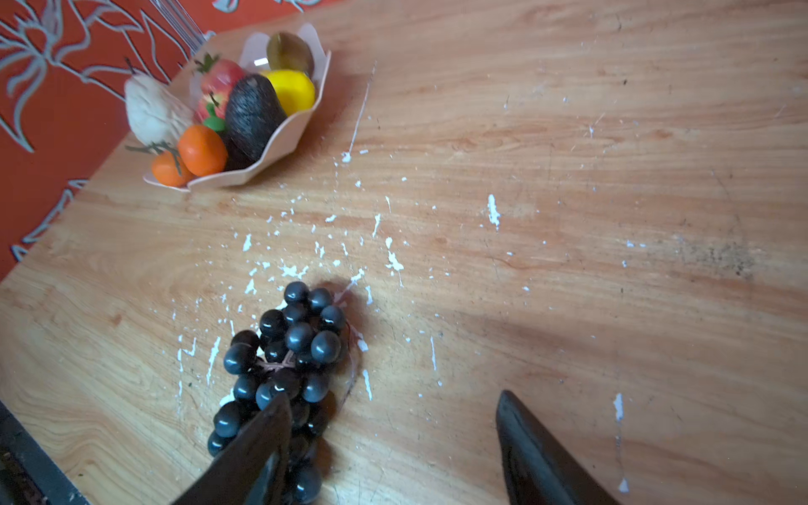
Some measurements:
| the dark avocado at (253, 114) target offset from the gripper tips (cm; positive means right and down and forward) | (-13.4, -7.3, 22.3) |
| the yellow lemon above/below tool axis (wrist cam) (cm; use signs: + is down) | -9.5 |
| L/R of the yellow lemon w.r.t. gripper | left |
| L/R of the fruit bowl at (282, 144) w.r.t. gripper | left |
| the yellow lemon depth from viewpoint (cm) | 31.5 |
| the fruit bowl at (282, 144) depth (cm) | 29.4 |
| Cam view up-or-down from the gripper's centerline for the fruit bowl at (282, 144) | up |
